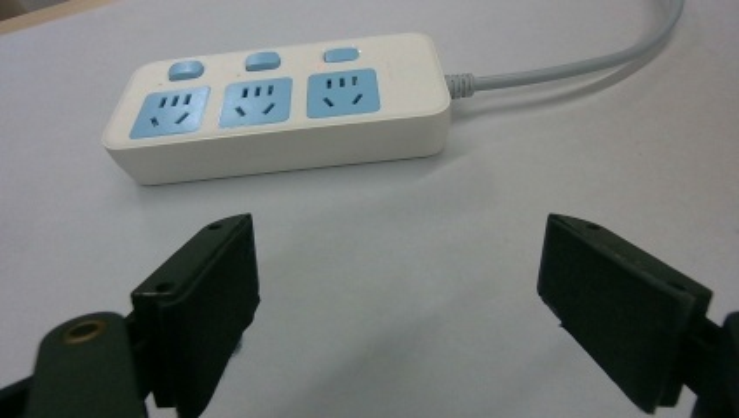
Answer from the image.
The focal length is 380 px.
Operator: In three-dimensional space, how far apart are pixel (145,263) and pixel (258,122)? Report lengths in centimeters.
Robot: Approximately 8.2 cm.
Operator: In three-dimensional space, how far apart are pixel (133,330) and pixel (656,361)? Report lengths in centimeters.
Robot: Approximately 9.2 cm.
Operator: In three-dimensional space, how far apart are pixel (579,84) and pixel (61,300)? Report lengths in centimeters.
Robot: Approximately 28.6 cm.
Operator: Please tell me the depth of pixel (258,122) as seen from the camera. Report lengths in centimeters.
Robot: Close to 17.4 cm.
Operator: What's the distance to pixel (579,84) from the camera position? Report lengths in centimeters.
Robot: 22.1 cm.
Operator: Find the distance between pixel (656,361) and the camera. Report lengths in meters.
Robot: 0.066 m, roughly.
